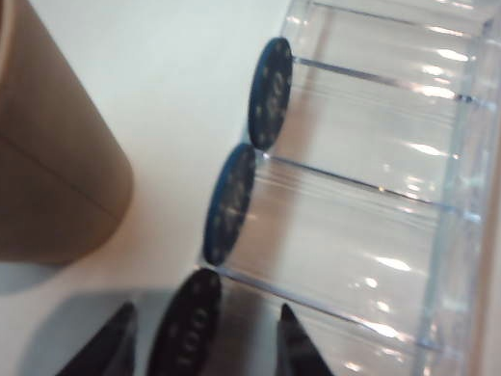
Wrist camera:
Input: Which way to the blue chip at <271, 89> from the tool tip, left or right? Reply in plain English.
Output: With respect to the fingers, the blue chip at <271, 89> is located on the right.
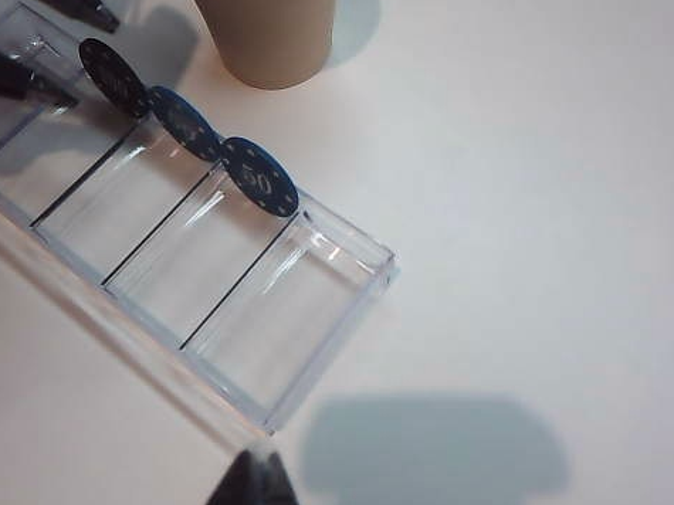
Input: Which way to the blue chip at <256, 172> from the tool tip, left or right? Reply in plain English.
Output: With respect to the fingers, the blue chip at <256, 172> is located on the left.
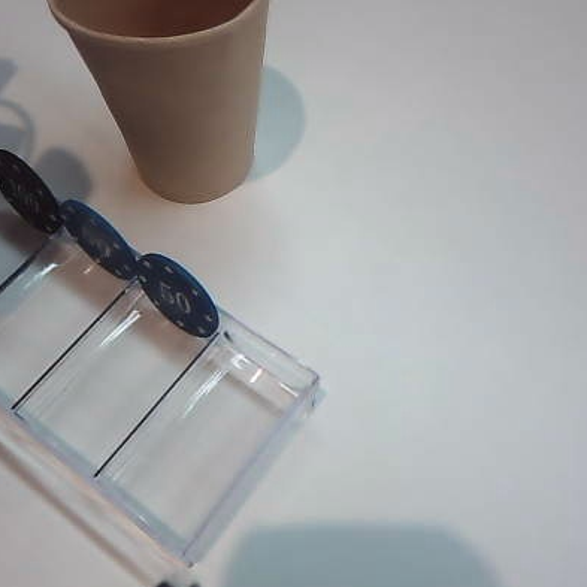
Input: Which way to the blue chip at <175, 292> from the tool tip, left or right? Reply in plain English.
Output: With respect to the fingers, the blue chip at <175, 292> is located on the left.
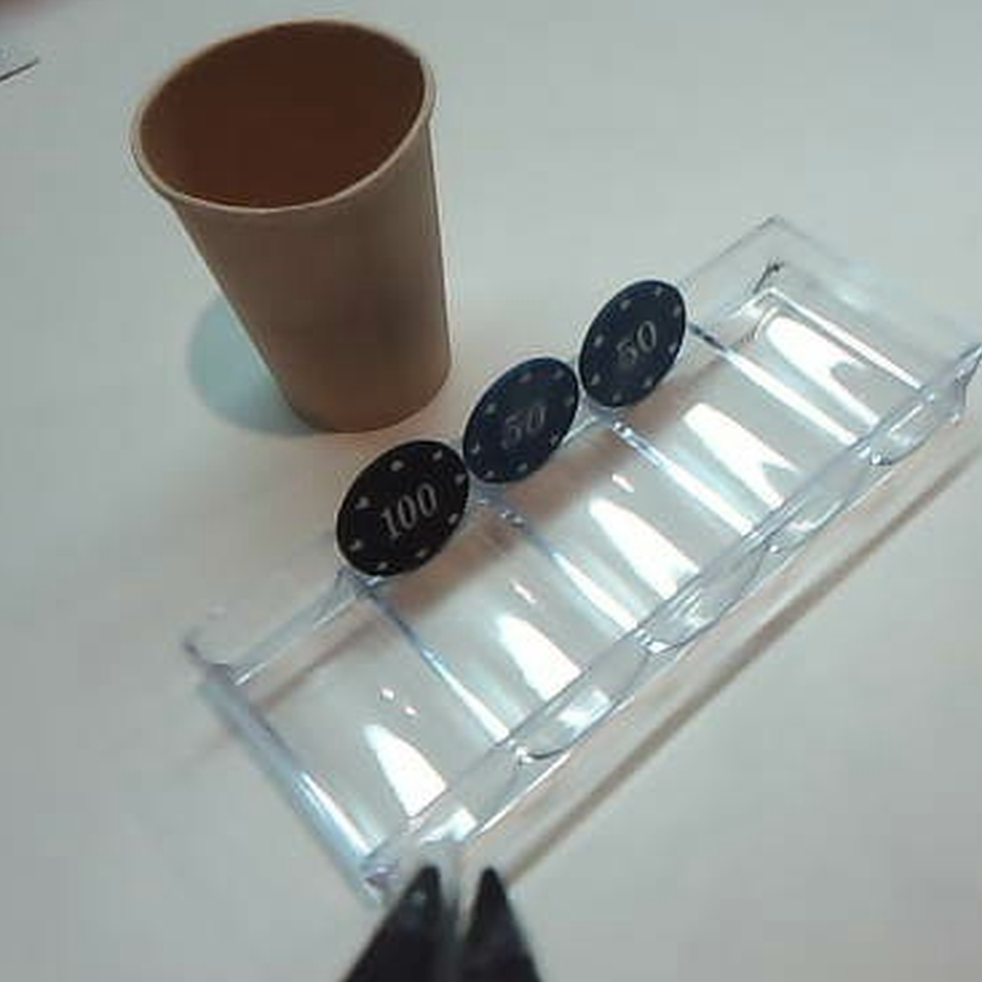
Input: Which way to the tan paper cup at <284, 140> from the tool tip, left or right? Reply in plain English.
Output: With respect to the fingers, the tan paper cup at <284, 140> is located on the left.
